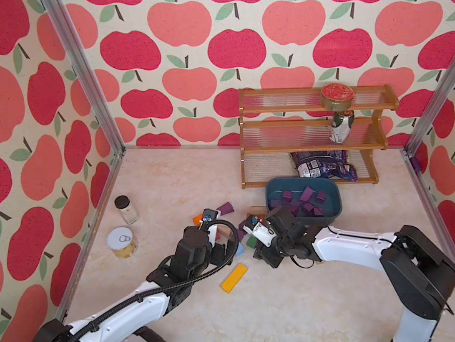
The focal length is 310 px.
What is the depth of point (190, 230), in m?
0.68
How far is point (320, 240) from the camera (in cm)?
64.6
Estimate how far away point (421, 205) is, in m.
1.06
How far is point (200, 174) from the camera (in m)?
1.16
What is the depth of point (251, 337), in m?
0.80
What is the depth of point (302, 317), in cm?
83.2
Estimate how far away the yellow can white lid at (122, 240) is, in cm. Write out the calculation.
Actual size ~ 10.0 cm
Endpoints: (110, 229), (133, 252)
Size in pixels = sqrt((133 - 110)**2 + (252 - 229)**2) = 33 px
Distance from the camera = focal length * actual size / size in pixels = 310 * 10.0 / 33 = 93.9 cm
